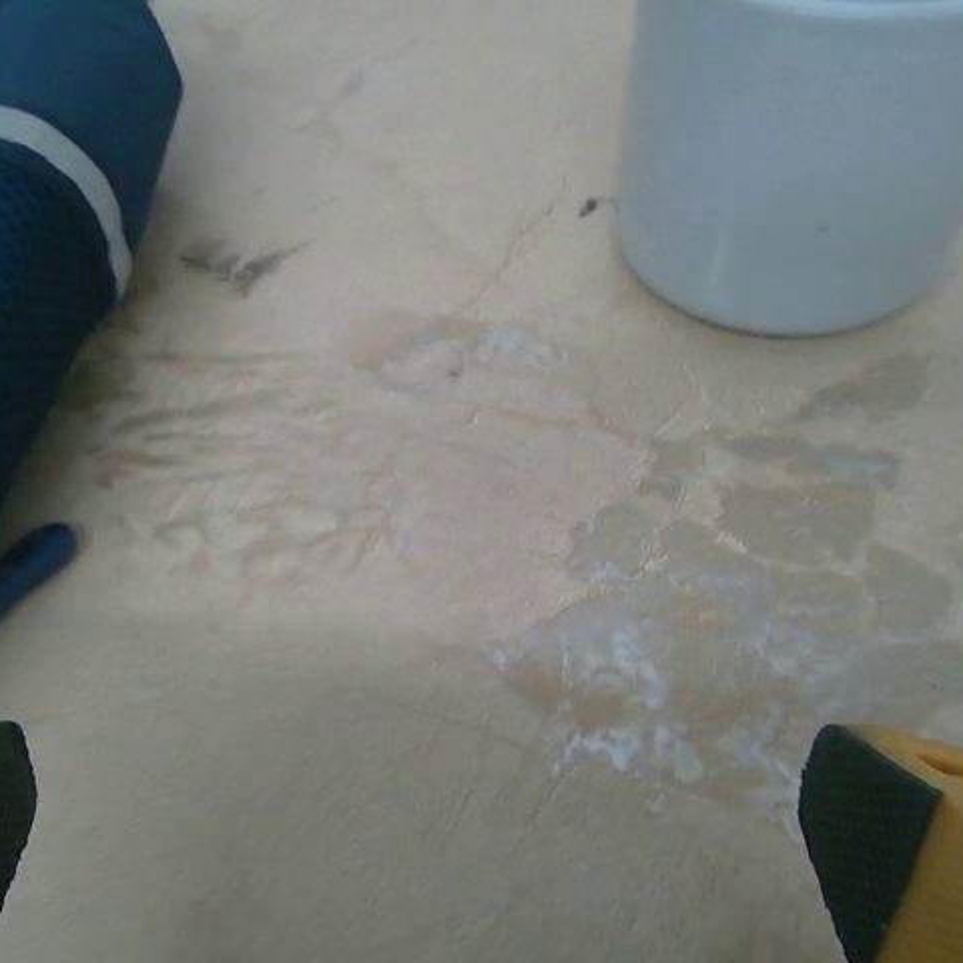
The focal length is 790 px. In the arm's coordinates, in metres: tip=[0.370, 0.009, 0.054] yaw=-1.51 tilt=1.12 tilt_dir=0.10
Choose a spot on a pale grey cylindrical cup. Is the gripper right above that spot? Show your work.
Pale grey cylindrical cup: at (815, 161)
Spot straight below the gripper: (434, 842)
Offset right in the picture ≈ 0.072 m
Offset up in the picture ≈ 0.102 m
Picture right, in the arm's axes = (cos(yaw), sin(yaw)) = (cos(-1.51), sin(-1.51)) = (0.061, -0.998)
Picture up, in the arm's axes = (-sin(yaw), cos(yaw)) = (0.998, 0.061)
Move = offset right × picture right + offset up × picture up = 0.072 × (0.061, -0.998) + 0.102 × (0.998, 0.061) = (0.106, -0.066) m
Target = tip + move = (0.370, 0.009) + (0.106, -0.066) = (0.476, -0.057) m
Length of the move = √(0.106² + (-0.066)²) = 0.125 m
Lined up (within 0.02 m)? 0.125 ≥ 0.02, so no
